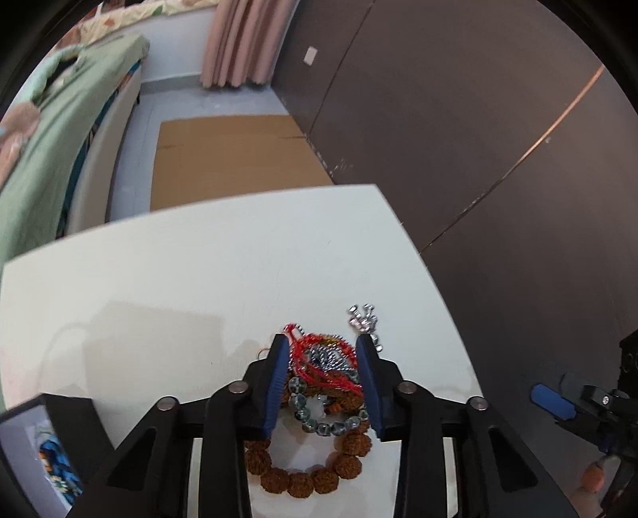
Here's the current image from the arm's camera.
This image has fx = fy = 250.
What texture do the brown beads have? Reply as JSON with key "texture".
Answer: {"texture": "rough and bumpy"}
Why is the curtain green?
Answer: It isn't; the curtain is pink.
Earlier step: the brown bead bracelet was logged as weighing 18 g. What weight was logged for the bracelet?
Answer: 18 g
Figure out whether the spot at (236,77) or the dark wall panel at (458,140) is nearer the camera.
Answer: the dark wall panel at (458,140)
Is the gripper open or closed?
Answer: The gripper is partly open, with a gap between its blue-tipped fingers.
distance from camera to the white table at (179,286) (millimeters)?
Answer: 156 mm
